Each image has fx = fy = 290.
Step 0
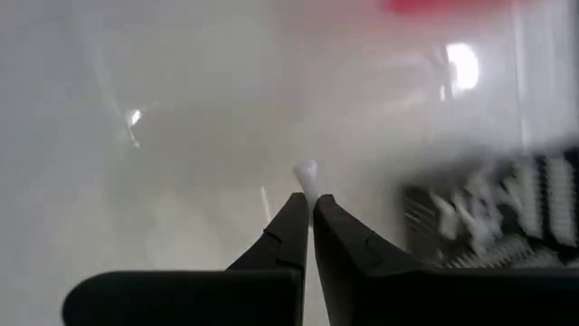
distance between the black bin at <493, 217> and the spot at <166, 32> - 0.320 m
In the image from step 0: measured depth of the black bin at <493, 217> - 0.281 m
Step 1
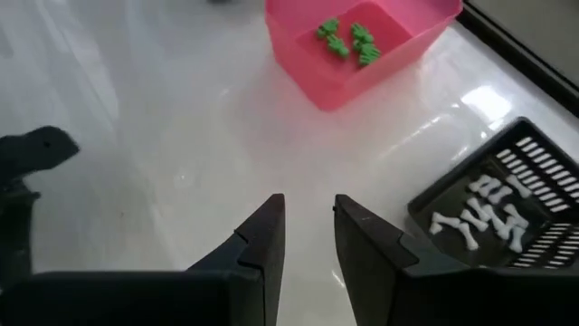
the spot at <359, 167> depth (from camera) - 0.307 m
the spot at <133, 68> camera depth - 0.343 m
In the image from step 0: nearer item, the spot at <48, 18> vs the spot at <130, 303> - the spot at <130, 303>
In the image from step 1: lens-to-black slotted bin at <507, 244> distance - 0.277 m
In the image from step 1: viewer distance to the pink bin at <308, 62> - 0.285 m
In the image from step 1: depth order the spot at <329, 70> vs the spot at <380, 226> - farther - the spot at <329, 70>
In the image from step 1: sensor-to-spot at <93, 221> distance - 0.276 m
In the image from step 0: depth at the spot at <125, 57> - 0.179 m
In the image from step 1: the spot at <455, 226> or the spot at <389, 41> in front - the spot at <455, 226>
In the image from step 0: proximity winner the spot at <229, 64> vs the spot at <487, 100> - the spot at <229, 64>
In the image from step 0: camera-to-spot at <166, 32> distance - 0.185 m
